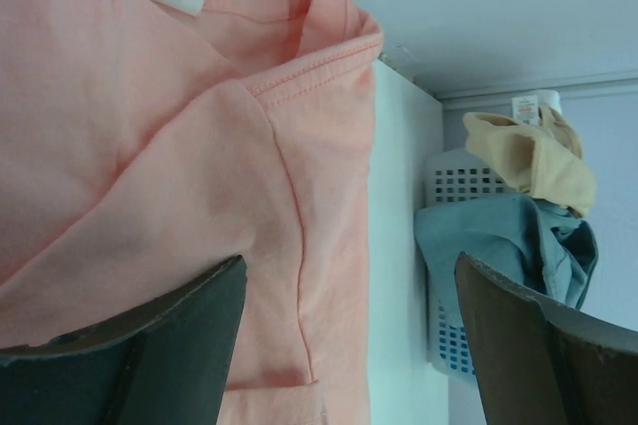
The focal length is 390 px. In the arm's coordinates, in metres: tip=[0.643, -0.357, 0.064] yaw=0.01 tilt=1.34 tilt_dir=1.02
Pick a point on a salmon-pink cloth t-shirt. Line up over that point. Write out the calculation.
Salmon-pink cloth t-shirt: pixel (173, 126)
Spot straight below the gripper: (295, 260)
Error right in the picture ~ -0.052 m
Error up in the picture ~ 0.044 m
Picture right, in the arm's axes = (cos(yaw), sin(yaw)) = (cos(0.01), sin(0.01)) = (1.000, 0.010)
Picture up, in the arm's axes = (-sin(yaw), cos(yaw)) = (-0.010, 1.000)
Move = error right * picture right + error up * picture up = -0.052 * (1.000, 0.010) + 0.044 * (-0.010, 1.000) = (-0.052, 0.043) m
Target = tip + move = (0.643, -0.357) + (-0.052, 0.043) = (0.591, -0.314) m
Distance to move = sqrt((-0.052)**2 + 0.043**2) = 0.067 m
Lined up before moving (within 0.02 m)? 0.067 >= 0.02, so no
